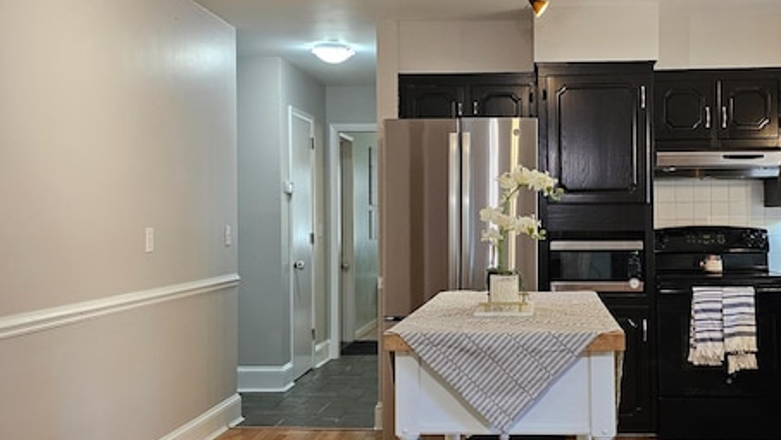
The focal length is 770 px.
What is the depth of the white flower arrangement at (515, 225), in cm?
252.0
